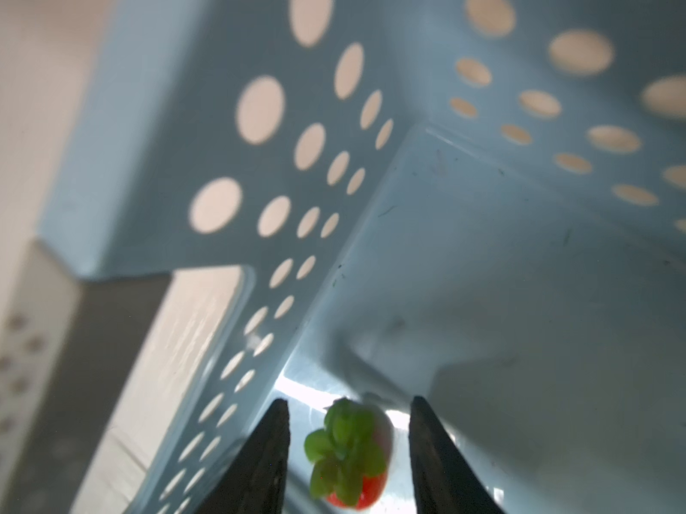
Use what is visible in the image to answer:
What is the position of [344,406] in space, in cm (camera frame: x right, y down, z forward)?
(0.1, 5.2, 10.9)

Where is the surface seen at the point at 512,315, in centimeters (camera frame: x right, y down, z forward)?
(5.5, 1.8, 9.4)

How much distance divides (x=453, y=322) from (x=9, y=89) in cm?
25.5

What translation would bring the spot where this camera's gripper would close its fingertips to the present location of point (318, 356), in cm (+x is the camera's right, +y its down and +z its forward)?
(-0.9, -1.4, 1.7)

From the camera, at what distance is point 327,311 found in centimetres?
11.1

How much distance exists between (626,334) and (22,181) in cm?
27.7

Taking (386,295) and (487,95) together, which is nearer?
(487,95)

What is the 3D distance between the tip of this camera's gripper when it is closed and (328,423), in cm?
1.6

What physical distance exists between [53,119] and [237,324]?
17.0 centimetres

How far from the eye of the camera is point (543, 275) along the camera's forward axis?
0.091m

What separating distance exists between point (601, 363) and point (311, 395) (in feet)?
0.317

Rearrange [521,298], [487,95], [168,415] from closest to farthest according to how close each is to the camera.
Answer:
1. [487,95]
2. [521,298]
3. [168,415]

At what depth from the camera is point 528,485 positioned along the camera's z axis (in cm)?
9.5

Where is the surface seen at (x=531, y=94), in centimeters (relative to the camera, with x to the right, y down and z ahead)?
(4.0, -3.2, 6.2)

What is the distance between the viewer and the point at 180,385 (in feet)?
0.438

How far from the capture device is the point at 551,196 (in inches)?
3.47

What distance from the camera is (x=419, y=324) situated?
0.102m

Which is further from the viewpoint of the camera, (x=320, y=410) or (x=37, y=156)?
(x=37, y=156)

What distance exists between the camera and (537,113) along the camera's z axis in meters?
0.065

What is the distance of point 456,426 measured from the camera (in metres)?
0.100

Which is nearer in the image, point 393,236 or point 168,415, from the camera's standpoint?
point 393,236

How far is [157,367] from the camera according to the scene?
0.447 ft

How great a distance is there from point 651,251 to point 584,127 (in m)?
0.048

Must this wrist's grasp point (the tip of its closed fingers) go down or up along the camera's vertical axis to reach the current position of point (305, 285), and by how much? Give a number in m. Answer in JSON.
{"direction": "up", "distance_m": 0.041}

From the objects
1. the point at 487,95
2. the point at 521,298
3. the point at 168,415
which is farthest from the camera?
the point at 168,415

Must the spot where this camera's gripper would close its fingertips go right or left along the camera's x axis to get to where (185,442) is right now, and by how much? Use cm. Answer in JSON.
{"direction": "left", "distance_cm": 4.4}
